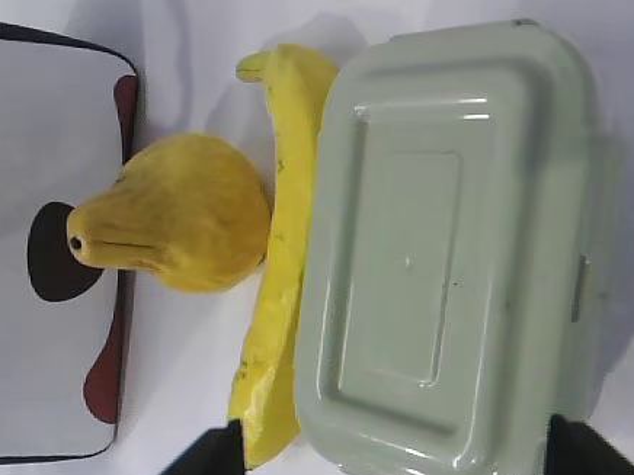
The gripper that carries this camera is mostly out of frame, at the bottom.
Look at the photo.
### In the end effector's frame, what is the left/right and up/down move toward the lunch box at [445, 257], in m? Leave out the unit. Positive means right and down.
(+0.019, -0.002)

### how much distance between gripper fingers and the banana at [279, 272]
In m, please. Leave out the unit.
0.185

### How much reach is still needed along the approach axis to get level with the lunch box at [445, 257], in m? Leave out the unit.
0.102

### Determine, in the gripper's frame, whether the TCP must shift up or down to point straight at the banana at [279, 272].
down

